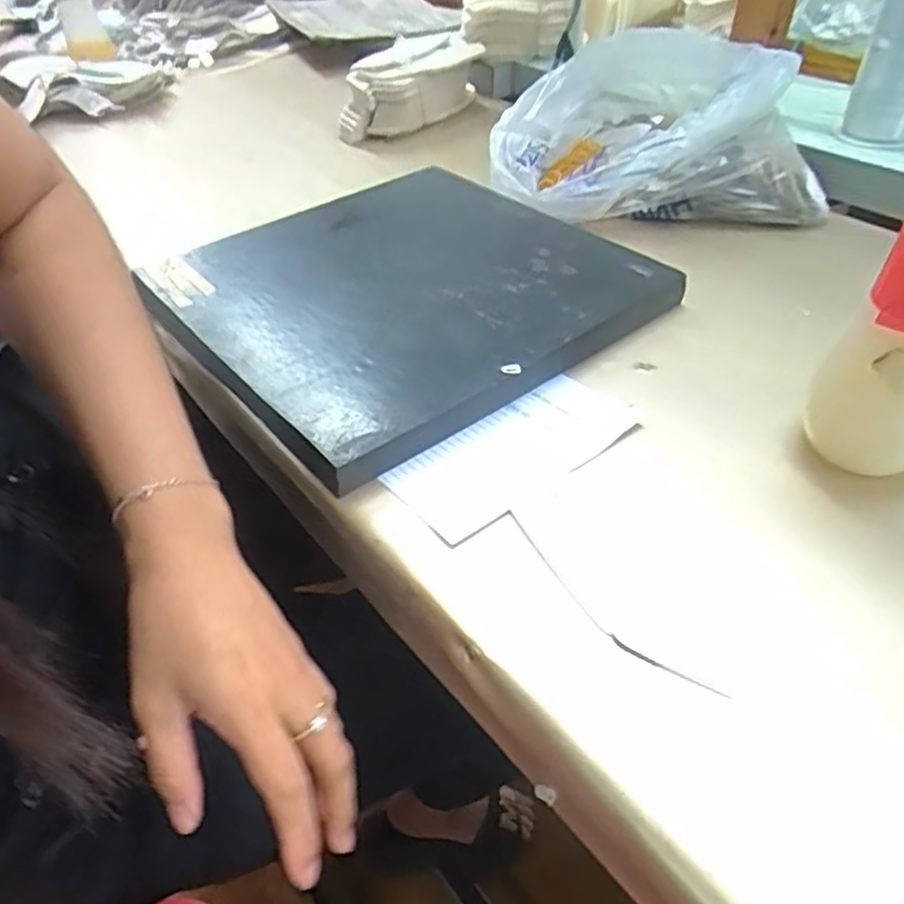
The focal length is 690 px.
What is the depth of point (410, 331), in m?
0.511
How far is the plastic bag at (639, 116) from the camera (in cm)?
62.4
